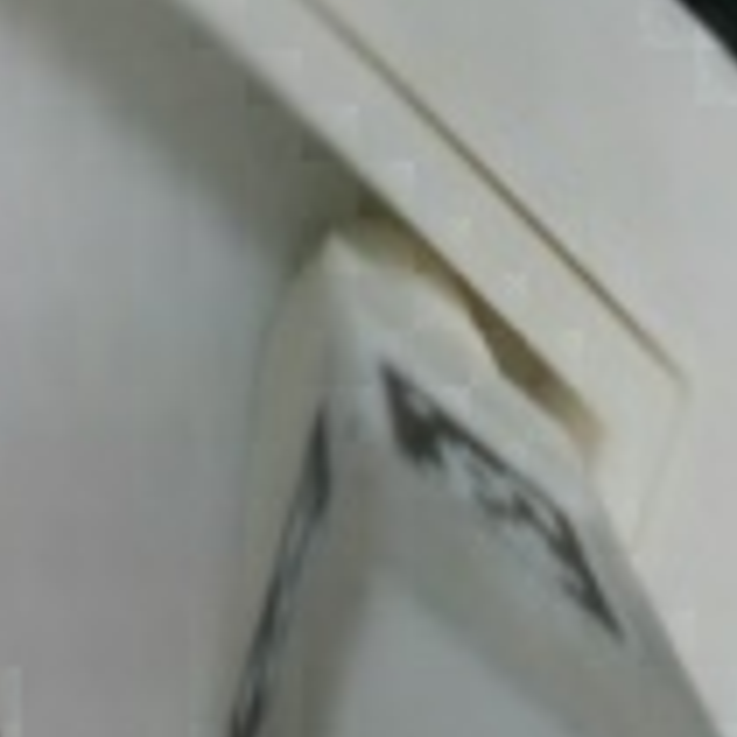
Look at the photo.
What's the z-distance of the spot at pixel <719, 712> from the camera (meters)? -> 0.139 m.
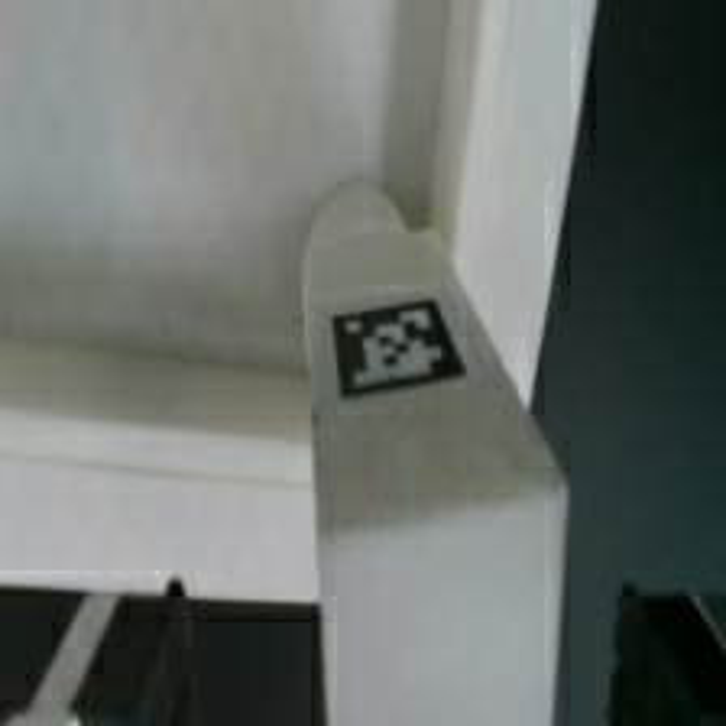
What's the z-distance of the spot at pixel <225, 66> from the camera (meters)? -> 0.134 m.
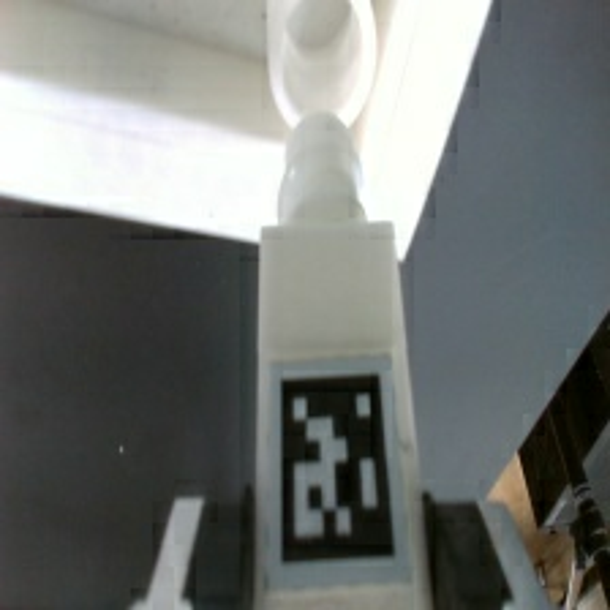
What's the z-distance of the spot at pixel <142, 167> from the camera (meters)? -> 0.140 m.
